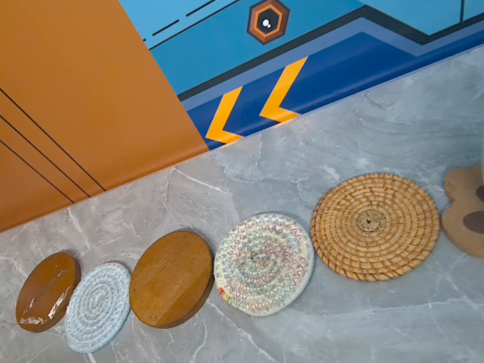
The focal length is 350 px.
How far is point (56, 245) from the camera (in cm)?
54.9
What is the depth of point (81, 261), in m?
0.499
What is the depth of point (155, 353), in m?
0.363
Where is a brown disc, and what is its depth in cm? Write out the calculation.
Location: (376, 218)
Endpoints: (372, 173), (378, 280)
Apparent size = √((378 - 372)² + (280 - 173)²) = 107 px
Physical size ≈ 10.4 cm
Depth = focal length × physical size / apparent size = 350 × 10.4 / 107 = 34.0 cm
